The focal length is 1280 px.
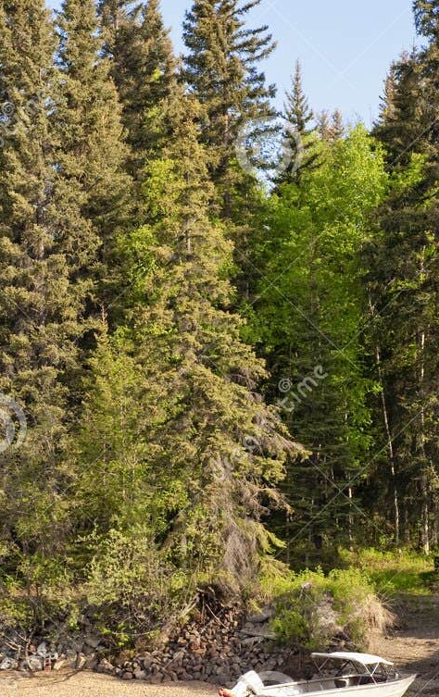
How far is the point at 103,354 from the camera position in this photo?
152 ft

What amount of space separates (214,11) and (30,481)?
24.2 metres

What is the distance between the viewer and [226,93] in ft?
187

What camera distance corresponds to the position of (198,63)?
57444mm

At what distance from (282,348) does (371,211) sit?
8.43m

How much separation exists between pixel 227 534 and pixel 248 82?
2261cm

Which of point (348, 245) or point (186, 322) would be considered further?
point (348, 245)

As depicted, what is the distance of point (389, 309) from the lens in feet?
169

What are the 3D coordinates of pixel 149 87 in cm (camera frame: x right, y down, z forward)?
(-338, -1264, 6139)

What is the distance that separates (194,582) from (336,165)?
24252 millimetres

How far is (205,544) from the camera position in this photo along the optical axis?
4475 cm

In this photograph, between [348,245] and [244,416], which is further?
[348,245]

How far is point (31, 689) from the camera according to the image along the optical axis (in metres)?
43.0

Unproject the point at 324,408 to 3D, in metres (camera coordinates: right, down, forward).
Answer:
(4.29, 2.45, 52.90)

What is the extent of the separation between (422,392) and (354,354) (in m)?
9.29

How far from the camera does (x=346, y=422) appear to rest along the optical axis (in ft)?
181

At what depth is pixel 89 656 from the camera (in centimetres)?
4522

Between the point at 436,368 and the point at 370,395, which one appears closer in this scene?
the point at 436,368

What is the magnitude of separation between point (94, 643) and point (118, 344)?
1091 cm

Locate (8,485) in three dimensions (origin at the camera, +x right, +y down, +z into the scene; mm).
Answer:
(-7670, 4990, 46292)

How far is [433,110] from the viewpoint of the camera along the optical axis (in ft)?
165
